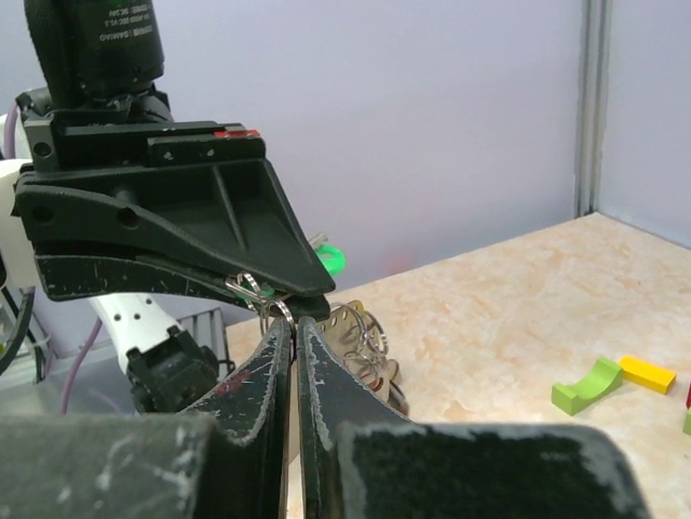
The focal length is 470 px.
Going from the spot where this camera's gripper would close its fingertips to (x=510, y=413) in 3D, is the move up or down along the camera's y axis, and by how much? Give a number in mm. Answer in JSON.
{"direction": "down", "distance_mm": 146}

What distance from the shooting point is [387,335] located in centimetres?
67.3

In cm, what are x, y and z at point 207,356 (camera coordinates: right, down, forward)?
(-14.5, 10.2, 48.1)

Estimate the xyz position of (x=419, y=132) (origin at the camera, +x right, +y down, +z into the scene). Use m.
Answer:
(0.122, -0.212, 0.793)

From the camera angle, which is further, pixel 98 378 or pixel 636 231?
pixel 636 231

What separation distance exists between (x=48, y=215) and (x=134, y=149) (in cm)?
4.4

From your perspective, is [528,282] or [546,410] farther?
[528,282]

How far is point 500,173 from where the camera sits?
34.37 inches

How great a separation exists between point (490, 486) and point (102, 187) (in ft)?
0.605

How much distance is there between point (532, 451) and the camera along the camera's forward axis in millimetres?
33

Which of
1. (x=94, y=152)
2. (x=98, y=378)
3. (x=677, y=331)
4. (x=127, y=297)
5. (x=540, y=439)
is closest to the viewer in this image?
(x=540, y=439)

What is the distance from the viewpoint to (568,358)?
1.888 feet

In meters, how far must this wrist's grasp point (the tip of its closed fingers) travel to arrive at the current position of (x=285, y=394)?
0.063

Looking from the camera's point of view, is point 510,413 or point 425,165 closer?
point 510,413

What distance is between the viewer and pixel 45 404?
0.647 m

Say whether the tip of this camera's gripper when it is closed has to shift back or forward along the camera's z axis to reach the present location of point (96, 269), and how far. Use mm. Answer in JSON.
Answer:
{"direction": "forward", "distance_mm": 35}

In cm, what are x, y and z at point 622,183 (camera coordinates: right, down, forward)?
(48.6, -13.4, 85.8)

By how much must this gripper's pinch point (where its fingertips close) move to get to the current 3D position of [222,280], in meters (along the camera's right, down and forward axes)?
(-0.030, -0.014, 0.022)

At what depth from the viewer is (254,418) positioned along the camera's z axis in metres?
0.072

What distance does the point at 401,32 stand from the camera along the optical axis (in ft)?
2.360

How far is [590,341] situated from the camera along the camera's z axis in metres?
0.597

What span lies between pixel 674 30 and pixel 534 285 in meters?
0.410

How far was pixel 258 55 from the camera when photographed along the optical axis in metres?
0.669

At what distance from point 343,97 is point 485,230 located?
0.378m

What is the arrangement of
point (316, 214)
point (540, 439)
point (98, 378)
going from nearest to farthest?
point (540, 439) < point (98, 378) < point (316, 214)

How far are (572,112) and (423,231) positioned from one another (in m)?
0.338

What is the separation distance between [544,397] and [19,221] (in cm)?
52.2
